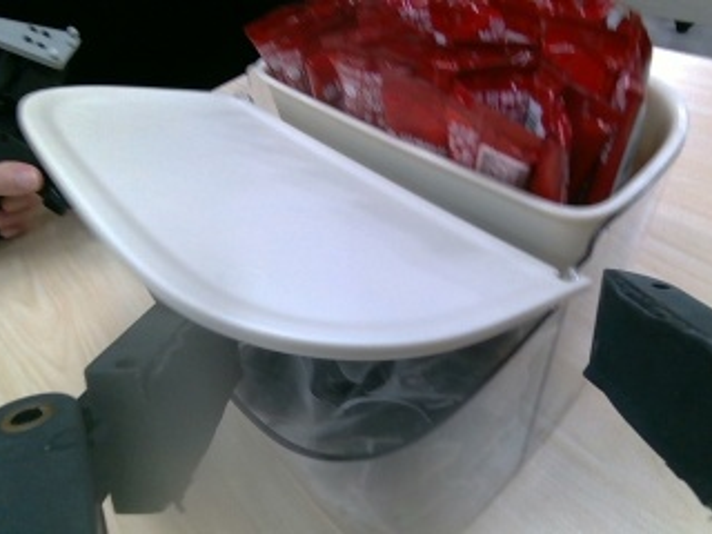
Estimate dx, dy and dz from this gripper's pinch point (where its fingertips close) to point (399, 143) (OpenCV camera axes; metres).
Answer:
(0.000, -0.044, 0.035)

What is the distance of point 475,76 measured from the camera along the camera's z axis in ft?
0.459

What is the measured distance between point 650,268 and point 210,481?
0.255m

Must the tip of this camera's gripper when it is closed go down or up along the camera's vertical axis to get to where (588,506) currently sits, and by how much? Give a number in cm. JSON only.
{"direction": "down", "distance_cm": 9.0}

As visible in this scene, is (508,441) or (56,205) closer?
(508,441)

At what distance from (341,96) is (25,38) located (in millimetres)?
259

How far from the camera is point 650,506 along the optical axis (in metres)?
0.187

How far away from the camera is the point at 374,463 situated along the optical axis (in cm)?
11.8

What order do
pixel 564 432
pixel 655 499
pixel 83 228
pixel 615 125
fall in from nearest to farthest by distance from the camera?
pixel 615 125 → pixel 655 499 → pixel 564 432 → pixel 83 228

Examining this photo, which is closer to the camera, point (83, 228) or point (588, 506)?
point (588, 506)

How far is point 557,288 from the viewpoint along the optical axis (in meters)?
0.109

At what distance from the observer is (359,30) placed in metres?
0.167

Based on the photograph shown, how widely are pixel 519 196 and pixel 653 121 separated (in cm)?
5.9

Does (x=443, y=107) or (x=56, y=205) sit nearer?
(x=443, y=107)

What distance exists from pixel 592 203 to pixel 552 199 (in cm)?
1.9

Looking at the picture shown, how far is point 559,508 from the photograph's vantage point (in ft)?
0.632

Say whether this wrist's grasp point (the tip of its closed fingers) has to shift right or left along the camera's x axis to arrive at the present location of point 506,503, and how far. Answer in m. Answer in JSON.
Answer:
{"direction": "right", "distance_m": 0.049}

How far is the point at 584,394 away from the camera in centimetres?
22.2

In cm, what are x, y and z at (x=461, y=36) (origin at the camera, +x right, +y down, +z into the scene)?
(3.6, -7.7, 16.0)

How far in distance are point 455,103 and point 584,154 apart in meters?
0.037

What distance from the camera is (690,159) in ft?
1.049

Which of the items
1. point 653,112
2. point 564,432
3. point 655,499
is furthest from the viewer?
point 564,432

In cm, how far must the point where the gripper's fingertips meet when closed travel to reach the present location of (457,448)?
4.9

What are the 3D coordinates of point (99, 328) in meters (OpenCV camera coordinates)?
(-0.161, 0.038, 0.308)

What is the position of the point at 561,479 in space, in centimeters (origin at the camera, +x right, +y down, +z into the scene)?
(8.7, 8.9, 20.0)

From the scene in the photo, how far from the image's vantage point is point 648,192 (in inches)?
4.82

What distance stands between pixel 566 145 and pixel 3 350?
1.123 feet
